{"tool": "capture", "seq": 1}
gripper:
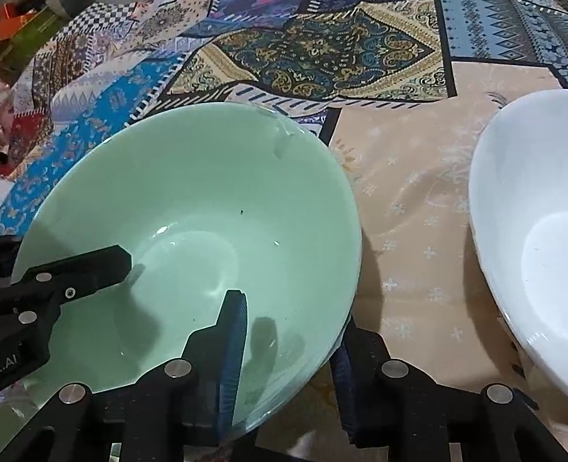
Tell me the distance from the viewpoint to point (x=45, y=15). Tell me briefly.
40.2 inches or so.

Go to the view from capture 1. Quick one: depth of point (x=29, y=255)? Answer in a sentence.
It's about 5.0 inches away.

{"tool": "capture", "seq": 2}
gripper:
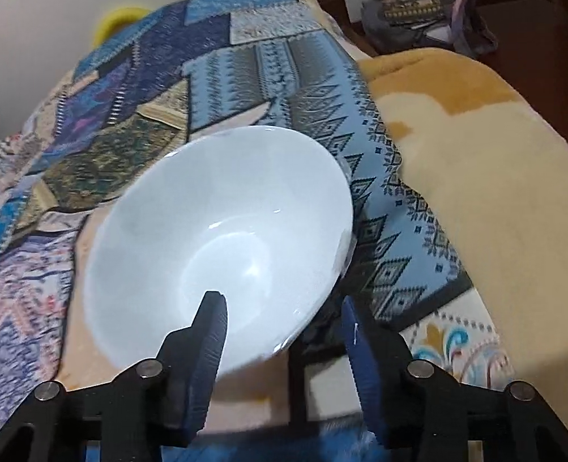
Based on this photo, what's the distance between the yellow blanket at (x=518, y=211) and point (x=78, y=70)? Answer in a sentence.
I get 31.9 inches.

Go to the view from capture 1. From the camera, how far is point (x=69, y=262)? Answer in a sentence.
The camera is 5.1 inches from point (x=69, y=262).

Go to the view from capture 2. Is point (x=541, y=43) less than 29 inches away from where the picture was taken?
No

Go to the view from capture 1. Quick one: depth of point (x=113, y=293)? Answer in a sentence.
It's roughly 6.1 inches from the lens.

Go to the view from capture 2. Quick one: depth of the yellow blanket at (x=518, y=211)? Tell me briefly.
Maybe 4.8 inches.

